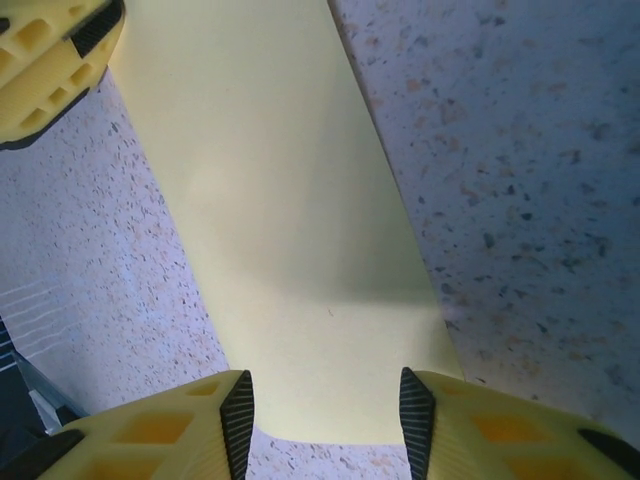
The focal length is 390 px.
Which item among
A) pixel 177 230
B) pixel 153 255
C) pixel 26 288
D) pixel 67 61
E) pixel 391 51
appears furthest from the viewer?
pixel 26 288

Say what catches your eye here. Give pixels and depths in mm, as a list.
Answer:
- paper (290, 230): 117 mm

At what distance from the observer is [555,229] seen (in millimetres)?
72

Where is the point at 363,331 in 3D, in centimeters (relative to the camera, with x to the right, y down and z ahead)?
(1.2, 2.5, 11.2)

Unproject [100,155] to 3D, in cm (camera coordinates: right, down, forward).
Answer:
(-10.3, -4.1, 18.1)

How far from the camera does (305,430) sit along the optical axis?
0.489 ft

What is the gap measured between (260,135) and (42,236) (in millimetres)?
260

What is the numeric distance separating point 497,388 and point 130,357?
0.764 feet

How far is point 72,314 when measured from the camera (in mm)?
307

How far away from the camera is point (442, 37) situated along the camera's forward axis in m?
0.073

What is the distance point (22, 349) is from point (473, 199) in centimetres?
65.0

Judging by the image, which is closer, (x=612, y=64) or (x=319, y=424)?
(x=612, y=64)

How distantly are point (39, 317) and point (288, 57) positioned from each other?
42.2cm

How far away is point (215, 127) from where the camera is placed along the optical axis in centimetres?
12.3

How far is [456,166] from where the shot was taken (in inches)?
3.15

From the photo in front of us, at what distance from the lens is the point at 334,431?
0.137m

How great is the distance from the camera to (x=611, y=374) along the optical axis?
75mm
